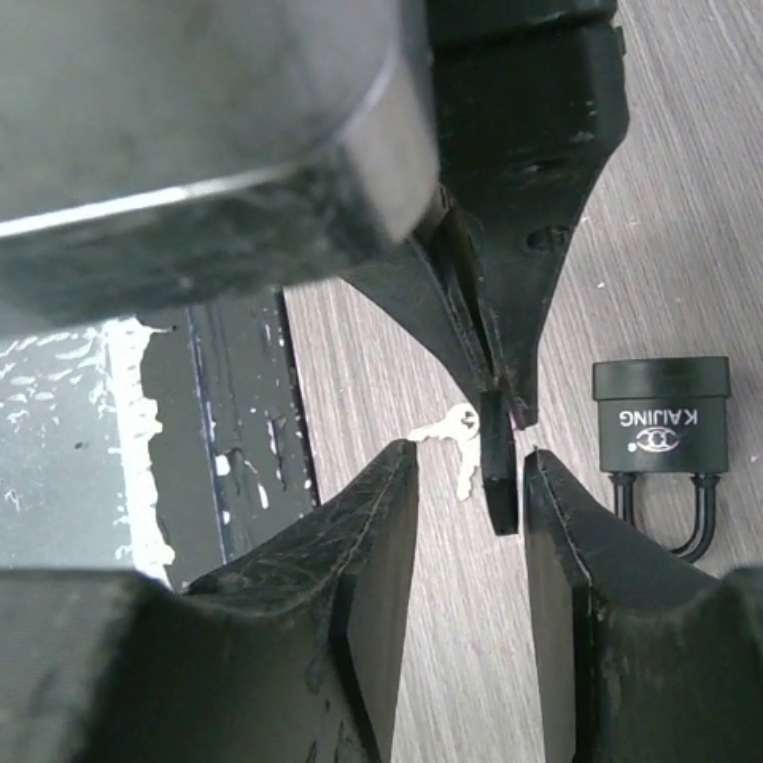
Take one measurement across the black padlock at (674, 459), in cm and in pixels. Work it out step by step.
Physical size ≈ 5.1 cm
Edge pixels: (602, 462), (727, 458)
Apparent size = √((727 − 602)² + (462 − 458)²) = 125 px
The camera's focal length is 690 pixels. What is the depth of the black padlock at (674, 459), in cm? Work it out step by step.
Distance from the camera = focal length × physical size ÷ apparent size = 690 × 5.1 ÷ 125 = 28.2 cm
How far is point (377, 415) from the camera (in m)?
0.360
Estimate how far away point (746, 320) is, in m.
0.302
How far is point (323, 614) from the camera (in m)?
0.066
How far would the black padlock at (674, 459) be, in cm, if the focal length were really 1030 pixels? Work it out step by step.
Distance from the camera = focal length × physical size ÷ apparent size = 1030 × 5.1 ÷ 125 = 42.0 cm
